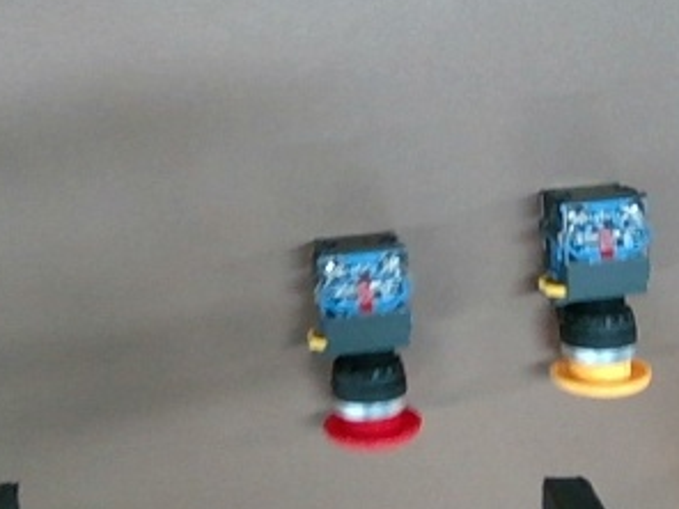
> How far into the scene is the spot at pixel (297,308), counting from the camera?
0.354 metres
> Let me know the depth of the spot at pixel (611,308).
0.339 metres
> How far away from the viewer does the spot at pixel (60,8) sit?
0.314 metres
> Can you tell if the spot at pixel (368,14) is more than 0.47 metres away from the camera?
No
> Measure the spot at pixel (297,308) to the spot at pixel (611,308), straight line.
0.121 metres
